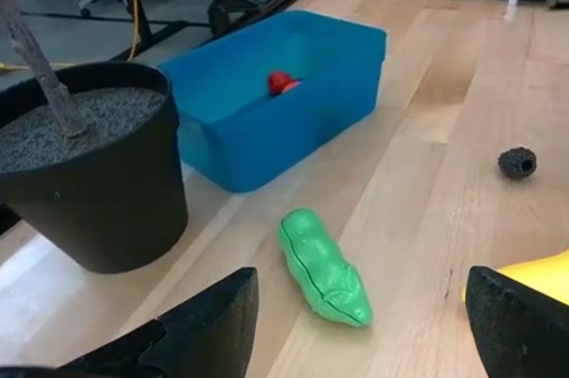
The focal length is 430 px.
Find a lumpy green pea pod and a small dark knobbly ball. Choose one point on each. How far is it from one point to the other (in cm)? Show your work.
Lumpy green pea pod: at (322, 271), depth ~ 22.7 cm
Small dark knobbly ball: at (518, 159), depth ~ 29.7 cm
Gap across the image ~ 15.3 cm
Depth gap = 29.7 - 22.7 = 7.0 cm
Straight-line distance = sqrt(gap across the image**2 + depth gap**2) = sqrt(15.3**2 + 7.0**2) = 16.8 cm
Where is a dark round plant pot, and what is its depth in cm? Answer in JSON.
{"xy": [100, 200], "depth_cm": 22.3}
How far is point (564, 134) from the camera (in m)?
0.34
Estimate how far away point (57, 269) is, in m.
0.28
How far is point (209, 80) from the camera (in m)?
0.39
